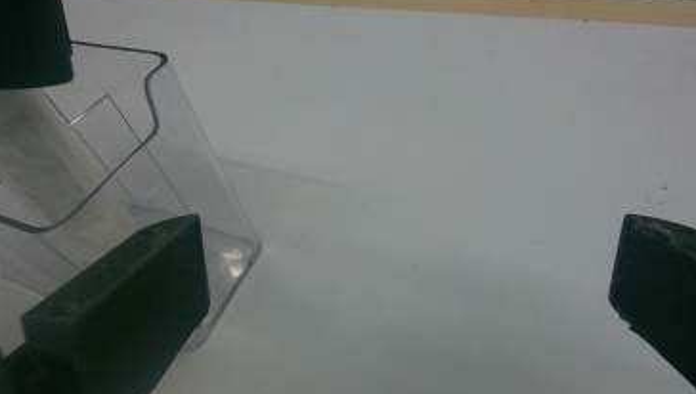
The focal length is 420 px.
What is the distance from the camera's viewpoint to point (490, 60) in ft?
0.910

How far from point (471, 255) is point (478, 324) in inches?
1.28

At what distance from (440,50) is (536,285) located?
0.189 m

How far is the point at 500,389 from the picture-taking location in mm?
146

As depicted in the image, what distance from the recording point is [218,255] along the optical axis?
0.193 meters

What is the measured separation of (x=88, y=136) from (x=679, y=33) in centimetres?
34.7

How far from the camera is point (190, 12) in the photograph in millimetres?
397

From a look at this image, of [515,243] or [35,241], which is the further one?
[515,243]

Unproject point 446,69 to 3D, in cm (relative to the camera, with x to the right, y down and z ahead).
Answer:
(6.6, -8.5, 27.7)

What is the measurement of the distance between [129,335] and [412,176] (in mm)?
171

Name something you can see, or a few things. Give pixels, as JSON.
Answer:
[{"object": "cylinder", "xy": [37, 161]}]

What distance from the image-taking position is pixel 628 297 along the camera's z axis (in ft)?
0.260

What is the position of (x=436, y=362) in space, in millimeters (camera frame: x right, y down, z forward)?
(34, 63, 155)

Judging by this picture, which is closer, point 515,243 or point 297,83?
point 515,243

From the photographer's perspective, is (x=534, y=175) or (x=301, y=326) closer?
(x=301, y=326)

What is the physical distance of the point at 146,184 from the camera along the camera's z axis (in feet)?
0.428

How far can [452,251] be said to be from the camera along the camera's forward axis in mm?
185

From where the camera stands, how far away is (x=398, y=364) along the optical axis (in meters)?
0.157
